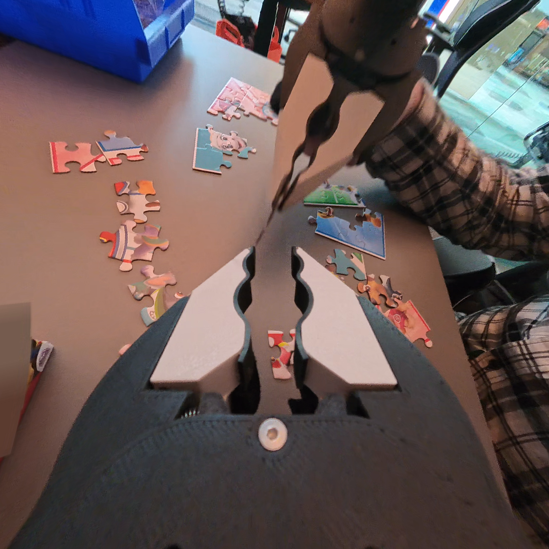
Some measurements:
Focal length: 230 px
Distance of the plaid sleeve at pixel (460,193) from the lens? ~0.299m.
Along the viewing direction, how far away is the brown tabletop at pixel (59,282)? ~0.172m.
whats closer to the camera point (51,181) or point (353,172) Point (51,181).
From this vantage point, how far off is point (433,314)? ~0.270m.
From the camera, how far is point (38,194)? ~0.197m.
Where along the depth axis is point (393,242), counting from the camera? ~0.309m.
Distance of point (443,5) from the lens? ~2.943m.
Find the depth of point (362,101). ~0.159m.
